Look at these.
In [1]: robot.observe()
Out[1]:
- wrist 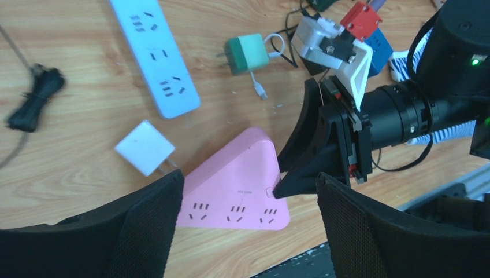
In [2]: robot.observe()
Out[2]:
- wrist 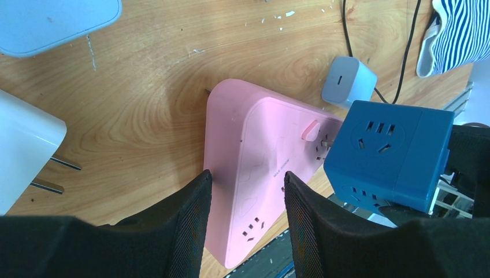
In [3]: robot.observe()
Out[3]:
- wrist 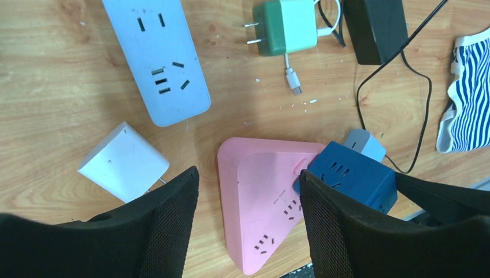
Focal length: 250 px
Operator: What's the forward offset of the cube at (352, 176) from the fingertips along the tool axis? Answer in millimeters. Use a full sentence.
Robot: Projected onto the approach axis, the distance from the fingertips to the cube at (352, 176) comes to 26 millimetres.
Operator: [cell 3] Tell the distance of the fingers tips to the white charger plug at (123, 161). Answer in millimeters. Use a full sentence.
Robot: The white charger plug at (123, 161) sits 85 millimetres from the gripper's fingertips.
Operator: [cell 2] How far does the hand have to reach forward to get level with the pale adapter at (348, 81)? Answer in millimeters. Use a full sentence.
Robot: Along where the gripper points, the separation between its tips and the pale adapter at (348, 81) is 97 millimetres.
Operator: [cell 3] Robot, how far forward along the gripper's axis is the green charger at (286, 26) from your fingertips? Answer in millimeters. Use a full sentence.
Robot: The fingertips would come level with the green charger at (286, 26) after a forward move of 112 millimetres.
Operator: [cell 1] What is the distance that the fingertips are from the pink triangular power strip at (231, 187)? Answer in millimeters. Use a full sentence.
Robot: The Euclidean distance from the gripper fingertips to the pink triangular power strip at (231, 187) is 114 millimetres.
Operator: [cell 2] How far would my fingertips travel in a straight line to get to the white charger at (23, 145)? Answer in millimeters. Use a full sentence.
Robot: The white charger at (23, 145) lies roughly 102 millimetres from the fingertips.
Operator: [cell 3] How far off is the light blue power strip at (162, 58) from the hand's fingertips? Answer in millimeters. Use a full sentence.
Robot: The distance from the fingertips to the light blue power strip at (162, 58) is 92 millimetres.
